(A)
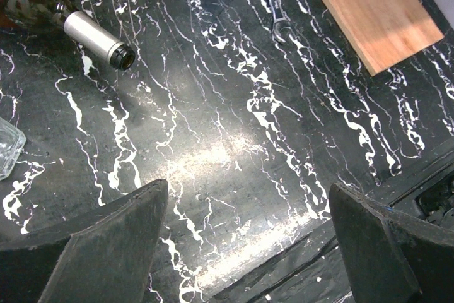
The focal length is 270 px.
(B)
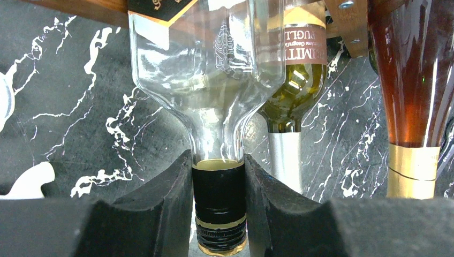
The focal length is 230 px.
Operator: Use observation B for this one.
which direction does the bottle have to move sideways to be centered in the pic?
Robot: left
